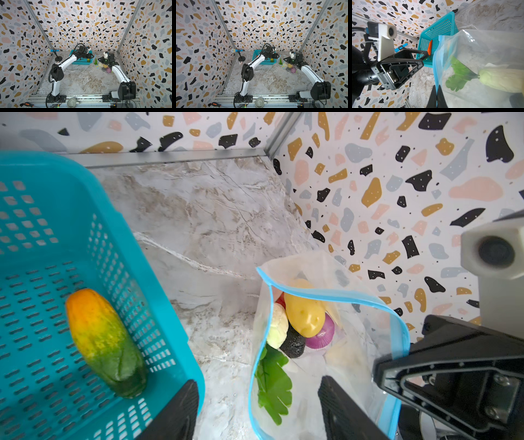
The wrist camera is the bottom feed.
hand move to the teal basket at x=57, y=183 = Left by 18.9 cm, then up by 9.0 cm, then forward by 13.7 cm.
